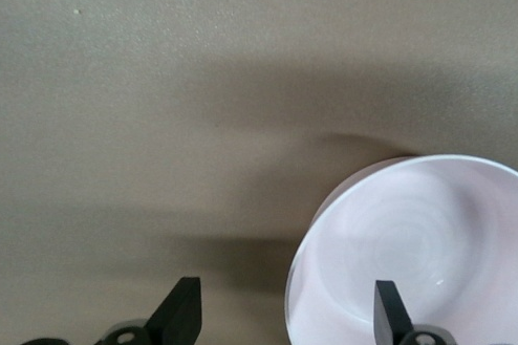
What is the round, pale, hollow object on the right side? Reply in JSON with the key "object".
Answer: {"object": "bowl"}
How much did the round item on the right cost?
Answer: The photo doesn't show what it cost.
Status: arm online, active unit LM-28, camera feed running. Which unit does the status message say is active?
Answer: The active unit is LM-28.
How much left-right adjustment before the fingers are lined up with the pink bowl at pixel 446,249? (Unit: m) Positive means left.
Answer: -0.077
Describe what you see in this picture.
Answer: A pale pinkish bowl sits on a plain brownish-grey surface, with two dark gripper fingers reaching in from the bottom edge.
